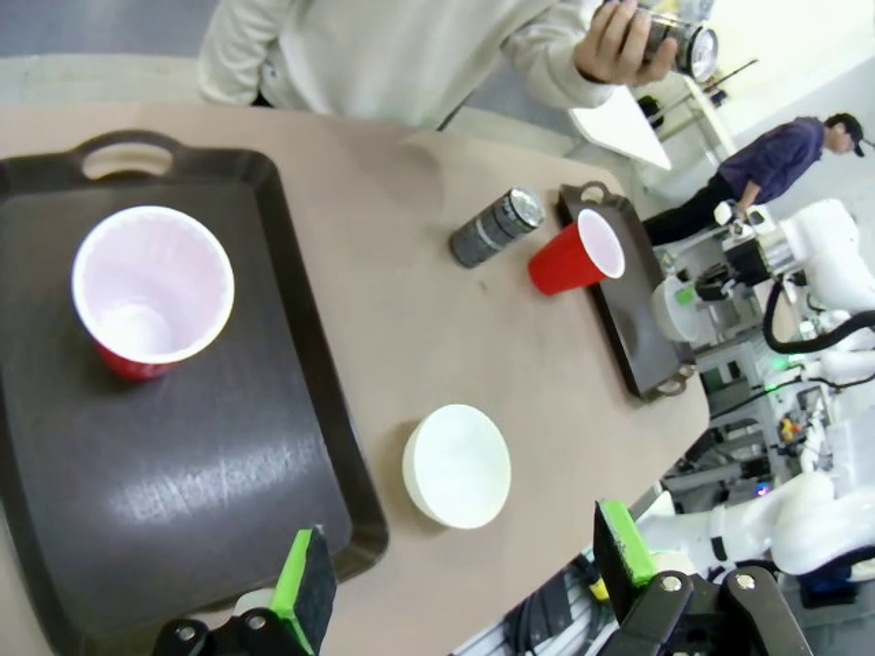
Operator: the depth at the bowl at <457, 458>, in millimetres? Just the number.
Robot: 437
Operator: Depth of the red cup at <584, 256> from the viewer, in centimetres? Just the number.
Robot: 59.1
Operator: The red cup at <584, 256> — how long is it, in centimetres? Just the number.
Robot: 12.9
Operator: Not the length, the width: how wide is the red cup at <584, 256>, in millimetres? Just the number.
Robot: 80
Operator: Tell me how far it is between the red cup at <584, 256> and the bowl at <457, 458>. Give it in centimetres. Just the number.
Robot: 30.7
